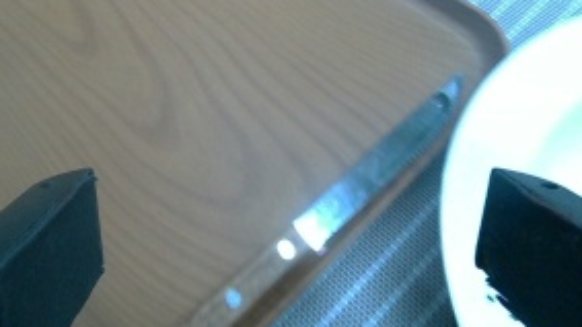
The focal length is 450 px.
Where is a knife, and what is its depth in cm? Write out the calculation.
Position in the image: (408, 140)
Edge pixels: (372, 149), (398, 176)
Size in the image = √((398 - 372)² + (176 - 149)²) = 37 px
Physical size ≈ 1.6 cm
Distance from the camera = focal length × physical size / size in the image = 450 × 1.6 / 37 = 19.5 cm
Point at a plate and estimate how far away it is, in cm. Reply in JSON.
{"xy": [574, 118], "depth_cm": 17.2}
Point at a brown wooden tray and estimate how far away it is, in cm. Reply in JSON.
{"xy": [196, 56], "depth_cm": 23.0}
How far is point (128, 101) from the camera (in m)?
0.222
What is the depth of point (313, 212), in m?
0.189
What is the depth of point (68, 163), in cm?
21.1
